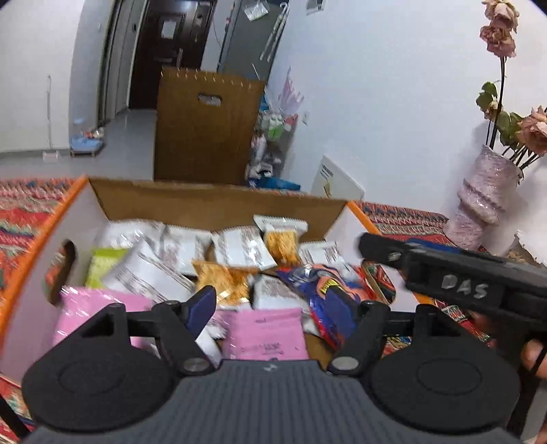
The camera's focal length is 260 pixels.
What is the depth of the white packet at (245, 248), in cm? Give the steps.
True span ≈ 5.3 cm
Endpoints: (215, 253), (265, 246)
Span in pixels = sqrt((265 - 215)^2 + (253 - 246)^2) = 50 px
Depth = focal length * true span / span in pixels = 260 * 5.3 / 50 = 27.6 cm
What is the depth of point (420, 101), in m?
0.708
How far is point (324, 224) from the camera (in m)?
0.324
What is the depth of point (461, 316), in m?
0.274
